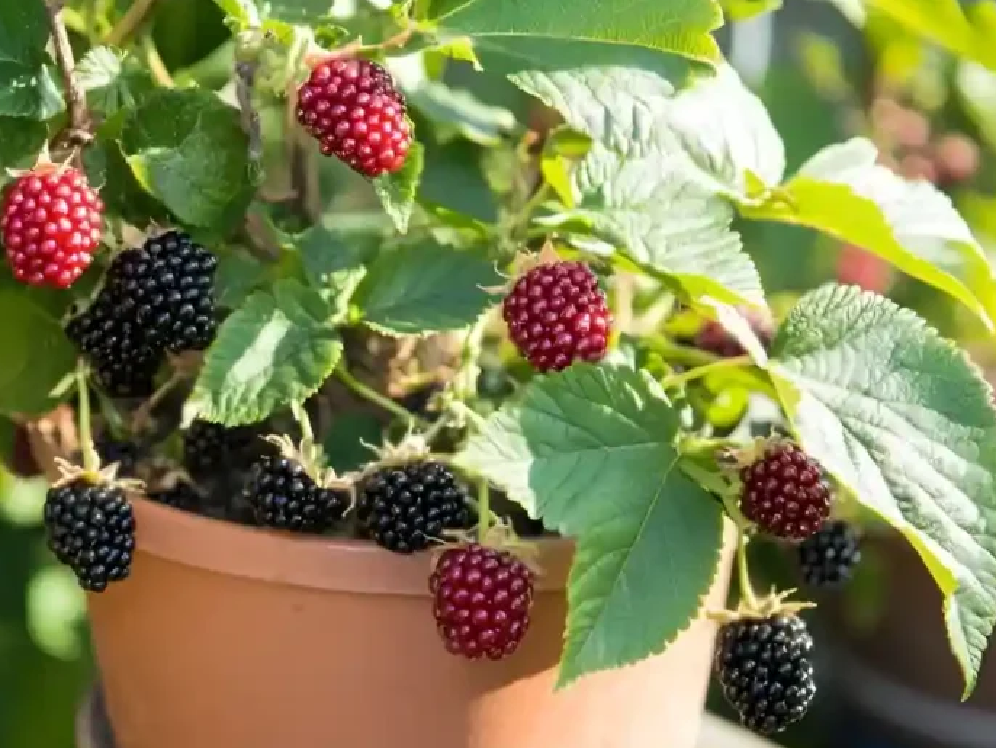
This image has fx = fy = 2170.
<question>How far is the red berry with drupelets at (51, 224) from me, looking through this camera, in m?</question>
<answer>0.437 m</answer>
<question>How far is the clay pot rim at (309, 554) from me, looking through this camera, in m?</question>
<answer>0.468 m</answer>
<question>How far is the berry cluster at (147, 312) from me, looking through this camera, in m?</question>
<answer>0.456 m</answer>
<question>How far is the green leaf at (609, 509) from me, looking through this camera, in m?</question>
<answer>0.438 m</answer>
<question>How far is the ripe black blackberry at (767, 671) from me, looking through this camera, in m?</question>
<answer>0.464 m</answer>
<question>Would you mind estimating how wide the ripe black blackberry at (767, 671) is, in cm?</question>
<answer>2.1 cm</answer>
